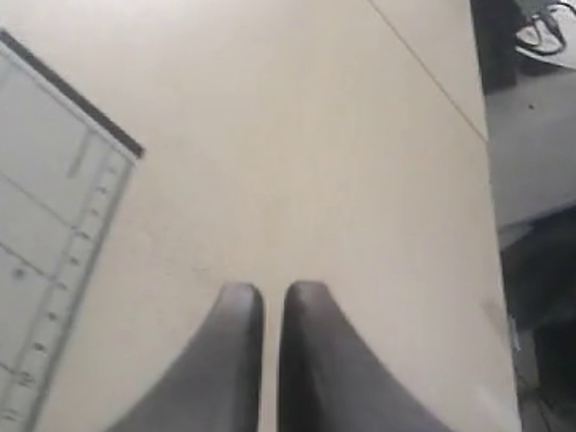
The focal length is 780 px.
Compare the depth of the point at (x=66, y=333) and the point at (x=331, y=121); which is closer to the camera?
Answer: point at (x=66, y=333)
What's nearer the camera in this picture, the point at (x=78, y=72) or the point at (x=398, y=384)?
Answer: point at (x=398, y=384)
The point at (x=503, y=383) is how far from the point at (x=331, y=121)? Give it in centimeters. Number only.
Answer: 17.9
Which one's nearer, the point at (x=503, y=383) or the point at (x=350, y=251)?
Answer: point at (x=350, y=251)
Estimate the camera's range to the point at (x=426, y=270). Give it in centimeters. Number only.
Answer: 44.6
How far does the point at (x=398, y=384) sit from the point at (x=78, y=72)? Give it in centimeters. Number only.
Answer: 23.6
